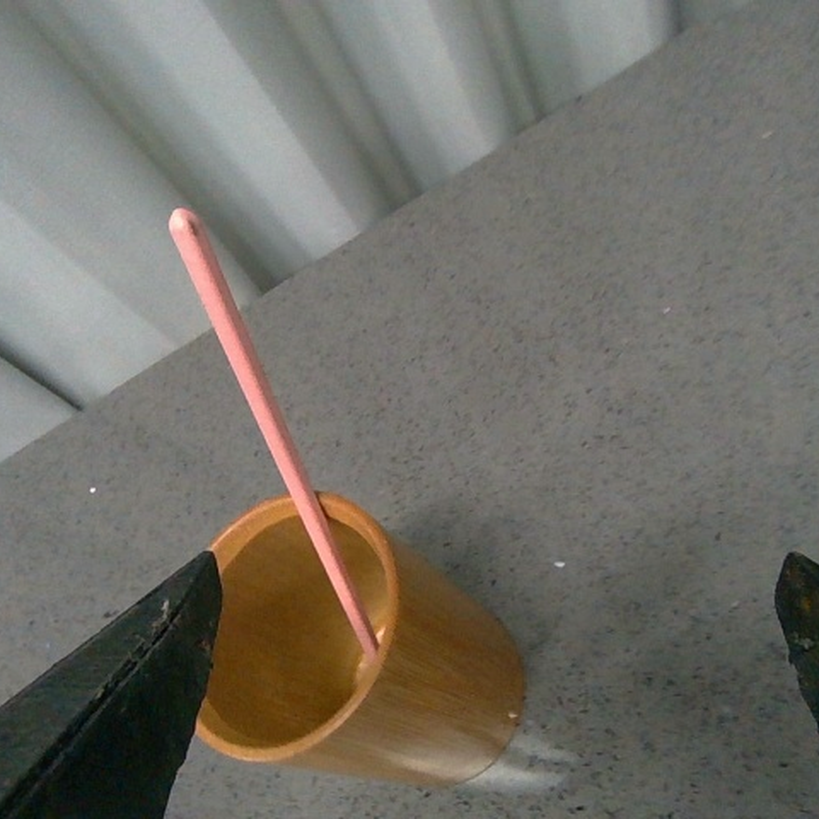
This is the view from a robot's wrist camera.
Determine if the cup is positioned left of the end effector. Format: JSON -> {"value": true}
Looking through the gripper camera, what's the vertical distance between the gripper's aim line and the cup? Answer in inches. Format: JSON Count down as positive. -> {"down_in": 4.5}
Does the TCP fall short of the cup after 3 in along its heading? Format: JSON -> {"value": false}
